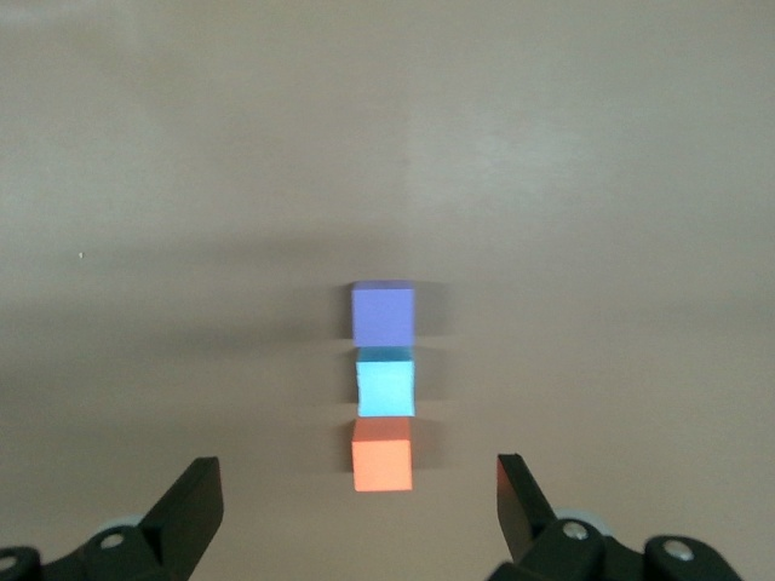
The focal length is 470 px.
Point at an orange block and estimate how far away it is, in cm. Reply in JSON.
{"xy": [380, 438], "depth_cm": 50.9}
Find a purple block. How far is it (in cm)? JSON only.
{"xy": [383, 303], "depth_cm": 46.8}
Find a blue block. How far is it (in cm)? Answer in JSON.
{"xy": [385, 368], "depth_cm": 49.2}
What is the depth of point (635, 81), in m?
0.481
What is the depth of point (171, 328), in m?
0.537
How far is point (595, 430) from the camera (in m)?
0.559
